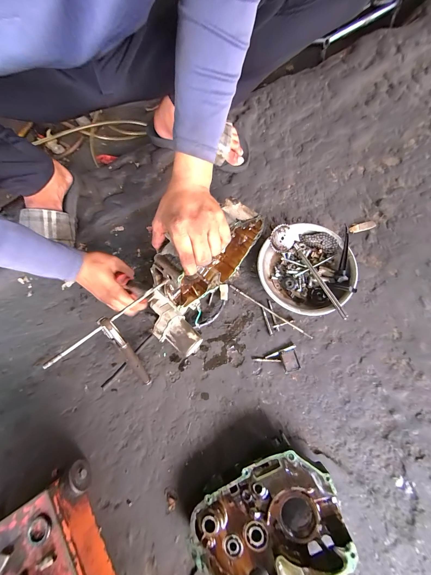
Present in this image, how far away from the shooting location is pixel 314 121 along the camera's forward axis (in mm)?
616

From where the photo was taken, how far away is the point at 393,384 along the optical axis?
438mm

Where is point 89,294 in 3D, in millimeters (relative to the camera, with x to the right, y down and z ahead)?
(-294, 17, 501)

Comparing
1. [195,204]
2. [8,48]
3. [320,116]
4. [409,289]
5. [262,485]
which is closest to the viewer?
[8,48]

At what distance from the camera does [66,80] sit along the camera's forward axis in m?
0.34

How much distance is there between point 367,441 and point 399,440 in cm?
6.0

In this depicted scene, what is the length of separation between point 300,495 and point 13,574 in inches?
15.32

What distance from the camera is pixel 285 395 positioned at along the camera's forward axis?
0.44m

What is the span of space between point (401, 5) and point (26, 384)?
171.4 centimetres

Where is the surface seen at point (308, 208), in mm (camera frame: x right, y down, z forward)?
(240, -206, 560)

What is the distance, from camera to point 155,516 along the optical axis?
39.0 cm

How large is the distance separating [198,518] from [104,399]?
267 millimetres

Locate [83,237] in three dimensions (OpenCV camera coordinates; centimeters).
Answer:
(-32.1, -12.0, 52.3)

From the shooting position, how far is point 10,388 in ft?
1.47

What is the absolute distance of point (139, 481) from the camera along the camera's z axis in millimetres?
406

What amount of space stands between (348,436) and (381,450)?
6.3 cm

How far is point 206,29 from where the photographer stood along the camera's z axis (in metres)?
0.23

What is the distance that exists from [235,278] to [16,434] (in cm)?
54.9

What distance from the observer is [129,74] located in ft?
1.17

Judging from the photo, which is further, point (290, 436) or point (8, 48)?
point (290, 436)

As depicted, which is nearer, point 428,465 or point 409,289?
point 428,465

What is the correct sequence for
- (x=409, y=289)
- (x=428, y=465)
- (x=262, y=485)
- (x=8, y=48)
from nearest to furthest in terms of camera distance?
(x=8, y=48), (x=262, y=485), (x=428, y=465), (x=409, y=289)

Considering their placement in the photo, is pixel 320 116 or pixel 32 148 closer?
pixel 32 148
